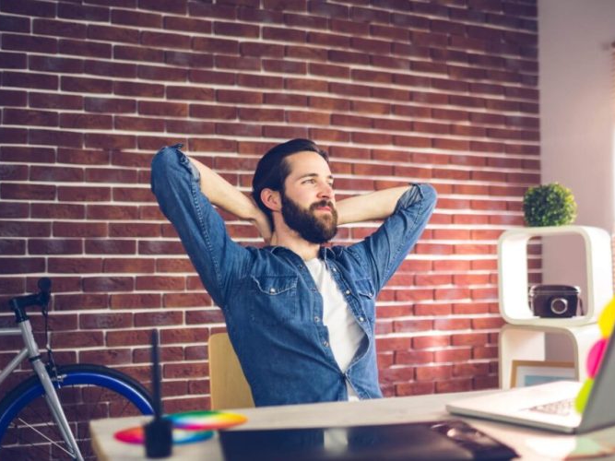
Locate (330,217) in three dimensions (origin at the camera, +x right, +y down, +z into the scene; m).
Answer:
(0.06, -0.04, 1.79)

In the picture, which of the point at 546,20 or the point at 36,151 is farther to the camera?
the point at 546,20

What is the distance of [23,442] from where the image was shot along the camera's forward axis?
2.51 m

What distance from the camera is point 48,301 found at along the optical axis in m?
2.43

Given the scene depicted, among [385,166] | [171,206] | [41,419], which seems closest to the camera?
[171,206]

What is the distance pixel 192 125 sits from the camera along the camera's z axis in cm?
281

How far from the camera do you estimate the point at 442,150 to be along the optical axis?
3.33m

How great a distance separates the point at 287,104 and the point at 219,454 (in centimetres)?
235

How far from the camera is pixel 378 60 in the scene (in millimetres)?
3210

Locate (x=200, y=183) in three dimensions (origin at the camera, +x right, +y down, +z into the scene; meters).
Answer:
(-0.29, -0.13, 1.69)

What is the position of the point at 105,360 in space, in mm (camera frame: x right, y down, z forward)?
(-843, 545, 2634)

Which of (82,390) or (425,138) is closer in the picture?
(82,390)

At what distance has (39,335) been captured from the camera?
254 cm

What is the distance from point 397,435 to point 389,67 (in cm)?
261

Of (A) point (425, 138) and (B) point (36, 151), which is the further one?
(A) point (425, 138)

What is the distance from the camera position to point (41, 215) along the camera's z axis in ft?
8.41

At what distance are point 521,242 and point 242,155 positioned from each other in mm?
1283

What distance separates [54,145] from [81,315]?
2.34ft

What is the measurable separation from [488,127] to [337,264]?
1.99 meters

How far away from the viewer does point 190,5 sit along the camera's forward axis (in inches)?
111

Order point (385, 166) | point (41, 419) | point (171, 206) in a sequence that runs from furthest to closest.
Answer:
point (385, 166), point (41, 419), point (171, 206)

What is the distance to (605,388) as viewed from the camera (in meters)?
0.85

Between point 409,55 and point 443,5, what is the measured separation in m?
0.36
